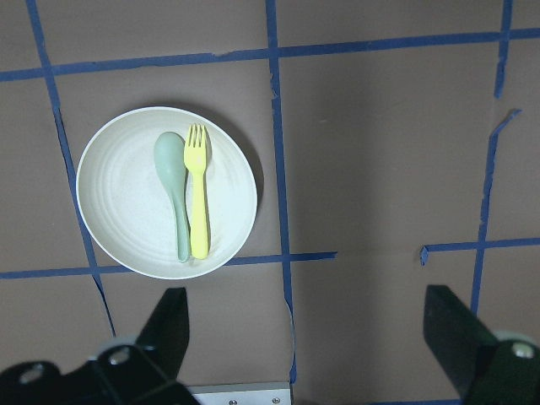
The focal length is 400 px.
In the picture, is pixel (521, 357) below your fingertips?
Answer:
Yes.
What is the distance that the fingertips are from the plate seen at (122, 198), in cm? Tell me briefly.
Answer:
The plate sits 35.9 centimeters from the gripper's fingertips.
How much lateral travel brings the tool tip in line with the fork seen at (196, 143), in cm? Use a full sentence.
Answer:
For the fingers to line up with the fork, the hand should shift 10.4 centimeters left.
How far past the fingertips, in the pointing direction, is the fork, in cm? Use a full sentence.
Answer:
The forward distance from the fingertips along the tool axis to the fork is 27.6 centimeters.
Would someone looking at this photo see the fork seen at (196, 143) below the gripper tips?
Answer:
No.
